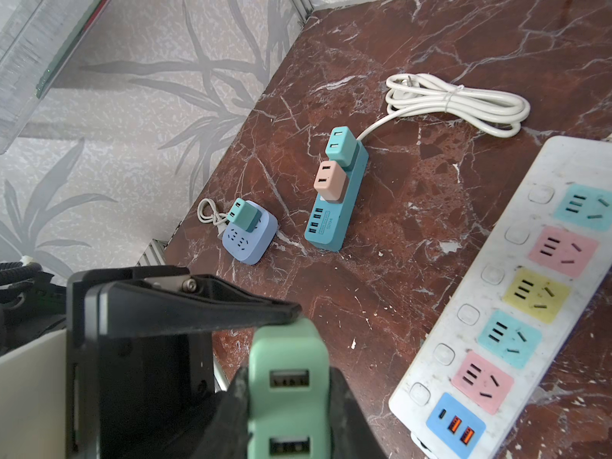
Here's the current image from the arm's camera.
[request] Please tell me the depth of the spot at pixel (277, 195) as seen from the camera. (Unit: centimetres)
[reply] ~50.0 cm
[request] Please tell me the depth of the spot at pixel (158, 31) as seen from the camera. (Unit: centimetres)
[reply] ~53.9 cm
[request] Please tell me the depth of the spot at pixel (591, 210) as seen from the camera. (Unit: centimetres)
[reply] ~24.3 cm
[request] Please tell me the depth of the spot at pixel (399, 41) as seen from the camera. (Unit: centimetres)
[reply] ~47.1 cm
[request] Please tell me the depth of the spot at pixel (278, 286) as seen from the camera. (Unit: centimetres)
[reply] ~42.2 cm
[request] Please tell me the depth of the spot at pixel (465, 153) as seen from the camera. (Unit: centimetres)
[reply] ~34.5 cm
